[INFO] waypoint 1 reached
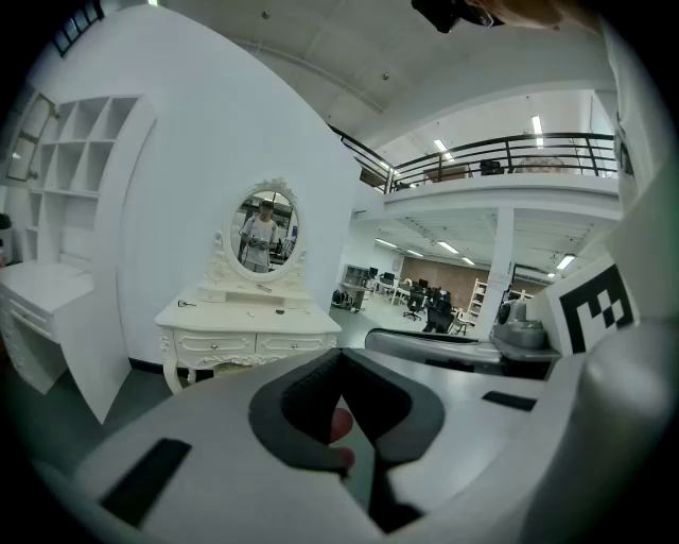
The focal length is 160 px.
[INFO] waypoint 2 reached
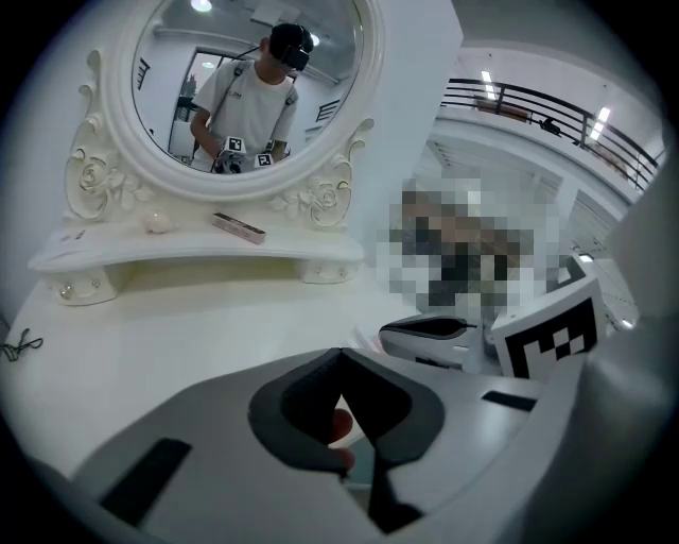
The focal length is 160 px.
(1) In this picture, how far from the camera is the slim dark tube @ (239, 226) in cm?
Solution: 26.0 centimeters
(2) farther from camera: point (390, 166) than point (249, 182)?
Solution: yes
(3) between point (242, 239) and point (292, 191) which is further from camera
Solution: point (292, 191)
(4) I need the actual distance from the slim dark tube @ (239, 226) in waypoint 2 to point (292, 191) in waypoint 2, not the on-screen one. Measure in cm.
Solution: 14.6 centimeters
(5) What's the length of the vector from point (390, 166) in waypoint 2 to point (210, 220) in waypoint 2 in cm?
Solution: 54.6 centimeters
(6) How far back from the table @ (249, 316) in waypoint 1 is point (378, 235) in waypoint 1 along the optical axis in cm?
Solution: 379.6 centimeters
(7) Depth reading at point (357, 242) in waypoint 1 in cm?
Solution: 432.5 centimeters
